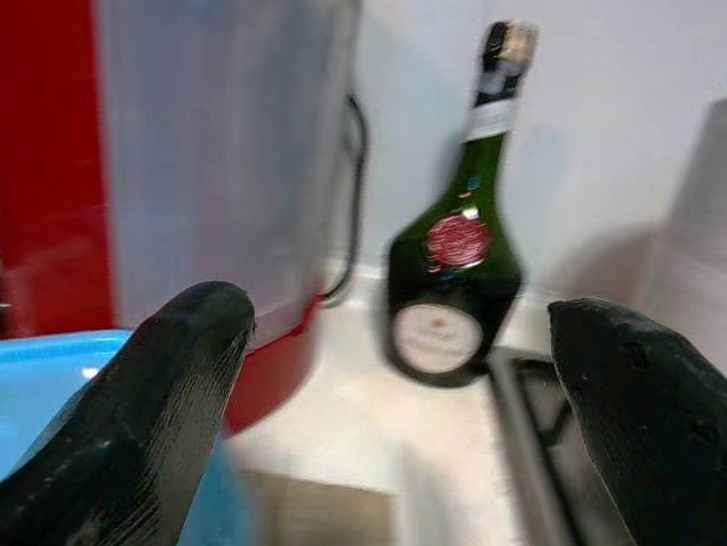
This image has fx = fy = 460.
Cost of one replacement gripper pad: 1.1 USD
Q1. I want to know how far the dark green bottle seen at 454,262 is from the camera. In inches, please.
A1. 11.9

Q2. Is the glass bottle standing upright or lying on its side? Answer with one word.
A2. Upright

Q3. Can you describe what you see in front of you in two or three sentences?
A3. Between my two dark gripper fingers, a green bottle with a wide body and a slim neck stands on a pale surface near a white wall. To the left are a large translucent container with a red base, something bright red and a blue plastic item, with a dark cable behind them. On the right there is a grey metallic-looking object with a dark interior, and a pale, rounded shape near the edge of the view.

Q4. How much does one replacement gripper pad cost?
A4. One replacement gripper pad costs 1.1 USD.

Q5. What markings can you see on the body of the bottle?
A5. It has a round red seal on its upper body and a pale oval label with a small reddish mark below it.

